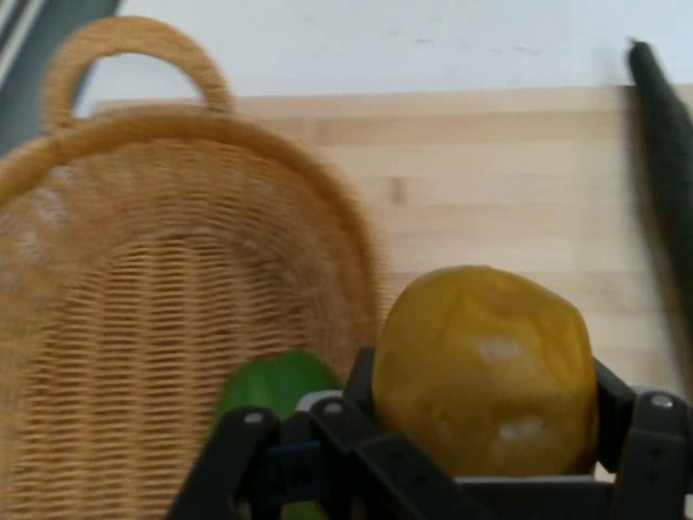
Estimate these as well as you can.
Check which of the yellow-orange fruit @ column 483, row 371 and point column 667, row 118 is farther from the camera.
point column 667, row 118
Estimate how far from the lens point column 92, row 380 is. (Unit: centimetres)
38.3
Tell me: point column 73, row 33 or point column 422, row 137, which is nearer the camera?
point column 422, row 137
Give the depth of point column 106, row 143 relative to the camera. (Unit: centimetres)
39.4
